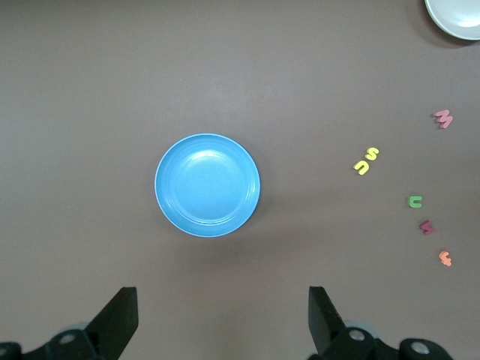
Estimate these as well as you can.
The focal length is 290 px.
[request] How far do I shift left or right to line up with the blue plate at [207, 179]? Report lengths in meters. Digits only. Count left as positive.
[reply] 0.058
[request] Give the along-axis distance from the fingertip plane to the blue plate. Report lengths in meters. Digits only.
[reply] 0.401
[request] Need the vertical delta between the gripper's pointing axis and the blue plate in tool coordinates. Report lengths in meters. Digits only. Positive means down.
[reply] -0.034
